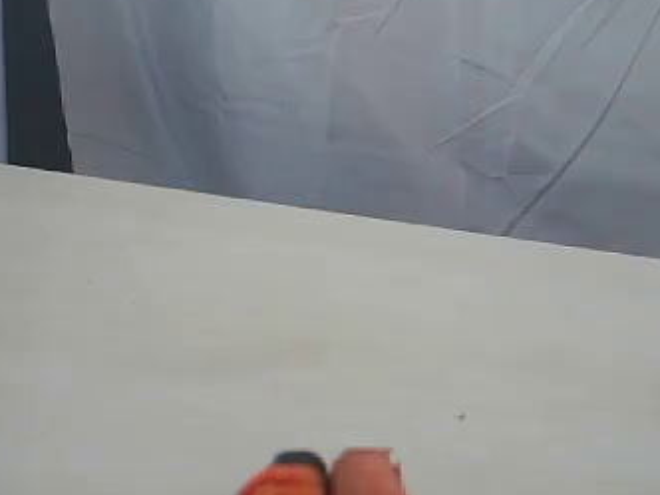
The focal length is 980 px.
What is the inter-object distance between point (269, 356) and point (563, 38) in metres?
0.411

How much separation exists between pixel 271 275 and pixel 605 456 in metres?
0.231

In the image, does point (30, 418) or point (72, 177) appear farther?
point (72, 177)

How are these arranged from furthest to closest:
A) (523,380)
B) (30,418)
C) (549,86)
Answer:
(549,86) > (523,380) > (30,418)

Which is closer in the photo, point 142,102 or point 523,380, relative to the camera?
point 523,380

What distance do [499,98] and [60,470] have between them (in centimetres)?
51.6

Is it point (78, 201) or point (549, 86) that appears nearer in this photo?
point (78, 201)

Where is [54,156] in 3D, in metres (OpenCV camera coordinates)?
(-0.276, -0.092, 0.982)

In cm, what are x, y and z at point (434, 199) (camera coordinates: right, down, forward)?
(9.1, -4.2, 85.5)

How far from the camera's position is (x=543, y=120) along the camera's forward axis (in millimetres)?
818

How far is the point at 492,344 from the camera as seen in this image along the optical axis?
568 mm

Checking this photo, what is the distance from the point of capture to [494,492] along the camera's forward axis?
446 mm

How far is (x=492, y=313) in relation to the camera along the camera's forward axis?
0.603m

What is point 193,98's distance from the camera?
846 mm

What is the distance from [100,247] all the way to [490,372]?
253 mm

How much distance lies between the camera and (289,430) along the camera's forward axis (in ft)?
1.534

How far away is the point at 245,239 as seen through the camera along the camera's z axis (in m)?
0.652

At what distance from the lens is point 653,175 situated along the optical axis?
82.9cm

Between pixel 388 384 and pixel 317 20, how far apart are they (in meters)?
0.383

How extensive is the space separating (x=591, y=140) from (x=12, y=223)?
0.470 meters

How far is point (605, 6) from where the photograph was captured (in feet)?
2.539

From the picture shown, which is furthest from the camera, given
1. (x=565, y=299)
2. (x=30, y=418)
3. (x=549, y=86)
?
(x=549, y=86)

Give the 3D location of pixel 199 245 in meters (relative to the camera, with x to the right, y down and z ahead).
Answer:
(-0.085, -0.001, 0.634)
